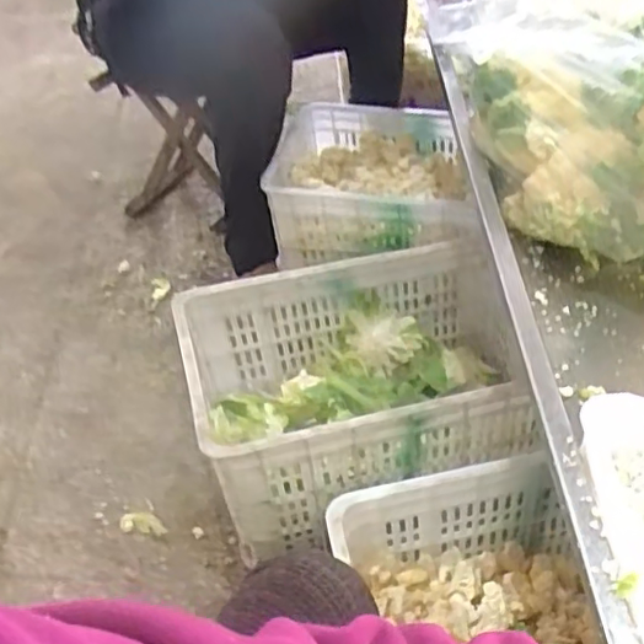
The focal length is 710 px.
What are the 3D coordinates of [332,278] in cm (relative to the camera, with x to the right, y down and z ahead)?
(2.6, -5.9, 114.3)

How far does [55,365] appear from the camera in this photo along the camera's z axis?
1433mm

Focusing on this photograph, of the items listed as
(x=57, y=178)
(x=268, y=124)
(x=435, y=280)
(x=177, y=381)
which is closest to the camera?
(x=435, y=280)

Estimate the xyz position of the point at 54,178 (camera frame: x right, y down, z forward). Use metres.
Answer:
(-0.604, -0.313, 1.936)

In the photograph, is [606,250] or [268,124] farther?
[268,124]

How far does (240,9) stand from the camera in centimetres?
138.6

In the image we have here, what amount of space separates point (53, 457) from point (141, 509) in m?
0.226

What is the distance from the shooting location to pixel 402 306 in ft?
3.956

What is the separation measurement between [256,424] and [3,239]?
1.063m

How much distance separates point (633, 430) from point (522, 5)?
1.898 ft

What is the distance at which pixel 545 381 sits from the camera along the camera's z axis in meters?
0.671

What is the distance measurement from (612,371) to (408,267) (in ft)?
1.511

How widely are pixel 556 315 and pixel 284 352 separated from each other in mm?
528

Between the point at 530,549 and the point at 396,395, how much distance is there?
0.310 m

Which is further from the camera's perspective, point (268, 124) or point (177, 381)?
point (268, 124)

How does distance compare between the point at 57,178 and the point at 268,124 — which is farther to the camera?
the point at 57,178

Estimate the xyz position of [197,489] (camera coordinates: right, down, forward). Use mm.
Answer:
(-190, 273, 1160)

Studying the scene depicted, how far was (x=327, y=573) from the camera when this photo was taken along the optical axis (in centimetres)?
50.6

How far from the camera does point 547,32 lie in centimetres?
87.7

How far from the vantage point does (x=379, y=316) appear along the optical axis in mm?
1210

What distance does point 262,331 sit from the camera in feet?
3.903

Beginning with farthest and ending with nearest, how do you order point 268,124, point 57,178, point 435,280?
point 57,178 → point 268,124 → point 435,280

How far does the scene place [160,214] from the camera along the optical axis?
1809 millimetres
